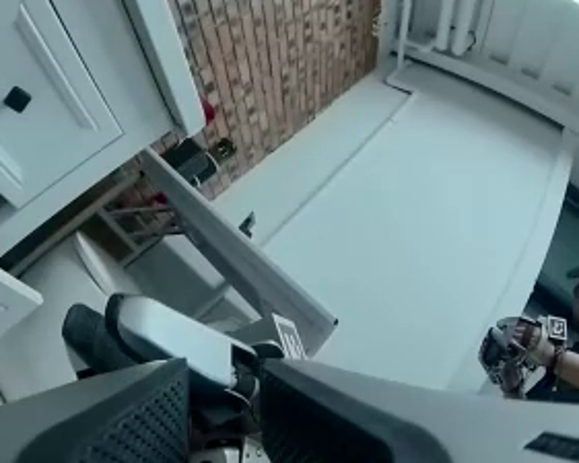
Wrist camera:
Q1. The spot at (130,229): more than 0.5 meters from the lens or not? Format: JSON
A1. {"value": true}

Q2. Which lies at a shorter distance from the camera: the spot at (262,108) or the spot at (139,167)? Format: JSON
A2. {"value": "spot at (139,167)"}

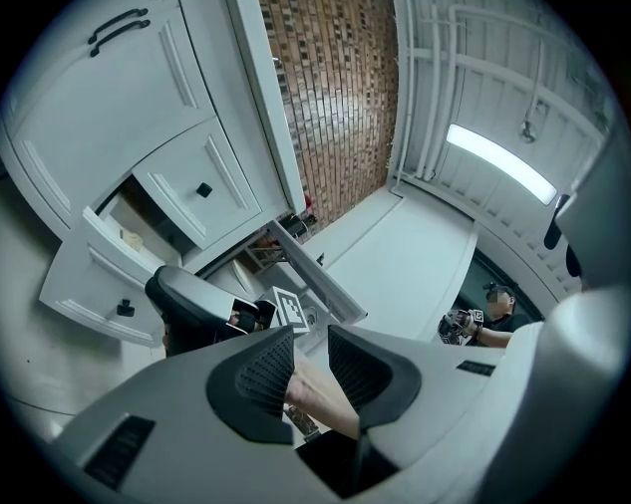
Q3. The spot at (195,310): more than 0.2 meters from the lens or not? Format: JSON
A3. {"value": false}

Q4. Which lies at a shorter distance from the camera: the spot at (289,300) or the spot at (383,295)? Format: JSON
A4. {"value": "spot at (289,300)"}

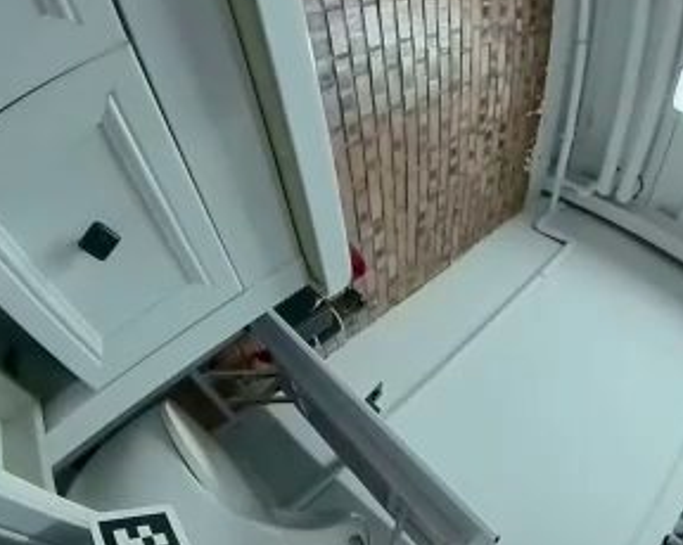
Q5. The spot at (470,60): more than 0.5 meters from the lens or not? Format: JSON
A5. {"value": true}

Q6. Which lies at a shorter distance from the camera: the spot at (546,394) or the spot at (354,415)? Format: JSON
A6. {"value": "spot at (354,415)"}

